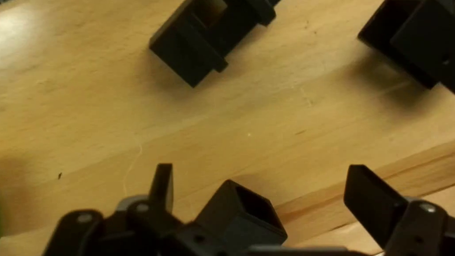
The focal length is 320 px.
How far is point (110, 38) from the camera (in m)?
0.199
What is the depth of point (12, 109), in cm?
21.1
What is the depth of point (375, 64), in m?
0.224
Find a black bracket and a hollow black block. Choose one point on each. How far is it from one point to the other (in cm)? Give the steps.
Black bracket: pixel (436, 49), depth ≈ 18.8 cm
Hollow black block: pixel (240, 217), depth ≈ 21.0 cm
Difference across the image ≈ 15.2 cm
Depth difference = 21.0 − 18.8 = 2.2 cm
Distance = √(difference across the image² + depth difference²) = √(15.2² + 2.2²) = 15.4 cm
